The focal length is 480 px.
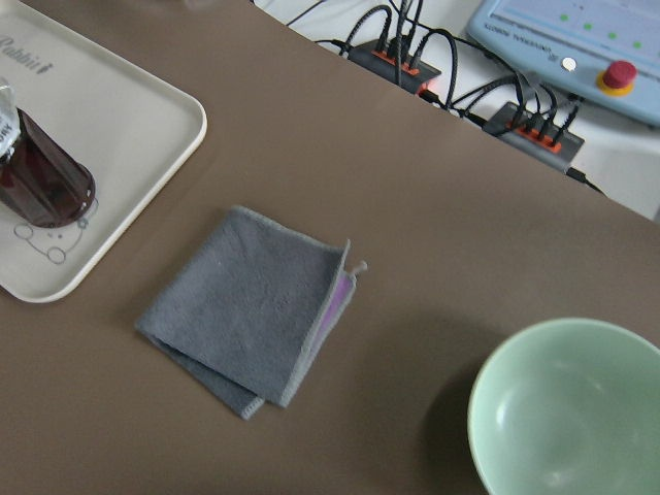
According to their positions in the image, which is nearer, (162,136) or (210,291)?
(210,291)

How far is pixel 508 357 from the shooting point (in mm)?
301

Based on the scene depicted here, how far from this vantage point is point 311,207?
1.298ft

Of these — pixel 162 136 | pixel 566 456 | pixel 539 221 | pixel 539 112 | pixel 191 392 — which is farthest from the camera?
pixel 539 112

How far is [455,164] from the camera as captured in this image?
40.1 cm

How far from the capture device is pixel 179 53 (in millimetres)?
463

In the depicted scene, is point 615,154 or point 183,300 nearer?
point 183,300

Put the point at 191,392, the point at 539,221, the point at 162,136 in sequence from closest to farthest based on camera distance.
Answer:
the point at 191,392 < the point at 539,221 < the point at 162,136

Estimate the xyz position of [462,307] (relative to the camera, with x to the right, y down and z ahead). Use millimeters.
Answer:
(98, 46, 358)

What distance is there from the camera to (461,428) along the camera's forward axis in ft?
1.078

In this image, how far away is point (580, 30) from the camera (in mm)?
535

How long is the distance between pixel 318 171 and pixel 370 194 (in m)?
0.050

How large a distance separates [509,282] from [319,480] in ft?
0.653

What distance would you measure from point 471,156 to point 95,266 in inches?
12.81

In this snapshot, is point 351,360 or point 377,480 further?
point 351,360

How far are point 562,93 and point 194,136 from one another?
1.303 ft

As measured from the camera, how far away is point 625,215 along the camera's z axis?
37.7cm

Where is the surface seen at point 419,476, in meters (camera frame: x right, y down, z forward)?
(0.059, 0.155, 0.320)

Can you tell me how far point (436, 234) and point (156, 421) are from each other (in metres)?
0.253

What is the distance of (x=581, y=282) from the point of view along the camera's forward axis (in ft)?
1.178

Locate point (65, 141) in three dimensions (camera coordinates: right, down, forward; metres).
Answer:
(-0.243, -0.095, 0.435)

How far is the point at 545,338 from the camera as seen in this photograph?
30.1cm

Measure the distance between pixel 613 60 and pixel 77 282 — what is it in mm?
575
